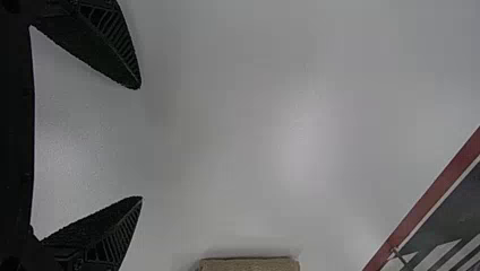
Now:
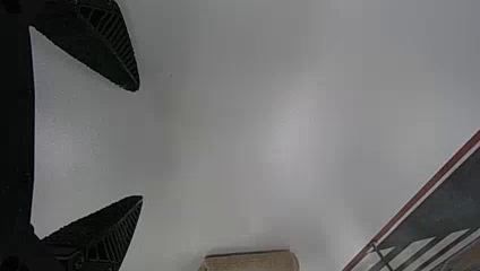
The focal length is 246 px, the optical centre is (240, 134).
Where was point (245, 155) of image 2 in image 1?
[228, 145]
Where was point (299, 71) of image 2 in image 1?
[277, 45]
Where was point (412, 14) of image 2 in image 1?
out of view
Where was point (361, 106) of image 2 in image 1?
[354, 85]
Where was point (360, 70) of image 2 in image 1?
[347, 42]
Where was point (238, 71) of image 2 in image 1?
[206, 47]
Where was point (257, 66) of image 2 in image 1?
[227, 39]
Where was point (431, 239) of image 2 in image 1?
[457, 242]
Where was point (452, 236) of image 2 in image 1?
[478, 238]
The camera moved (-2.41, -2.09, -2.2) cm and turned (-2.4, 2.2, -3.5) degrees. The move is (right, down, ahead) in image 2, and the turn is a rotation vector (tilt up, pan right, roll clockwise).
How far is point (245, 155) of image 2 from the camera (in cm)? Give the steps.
In image 1: (228, 145)
Lens distortion: small
With the camera's turn undone = (228, 145) rotated by (2.4, -2.2, 3.5) degrees = (218, 134)
Parallax in x = 218 - 245 = -27 px
Pixels from centre = 218 - 240 = -22 px
Depth = (focal length × move right - pixels from centre × move ahead) / parallax = (246 × (-2.41) - (-22) × (-2.2)) / (-27) = (-592.86 - 48.4) / (-27) = -641.26 / (-27) = 23.8 cm
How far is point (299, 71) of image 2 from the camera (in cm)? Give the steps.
In image 1: (277, 45)
Lens distortion: small
With the camera's turn undone = (277, 45) rotated by (2.4, -2.2, 3.5) degrees = (274, 36)
Parallax in y = 36 - 71 = -35 px
Pixels from centre = 36 - 134 = -98 px
Depth = (focal length × move down - pixels from centre × move ahead) / parallax = (246 × (-2.09) - (-98) × (-2.2)) / (-35) = (-514.14 - 215.6) / (-35) = -729.74 / (-35) = 20.8 cm
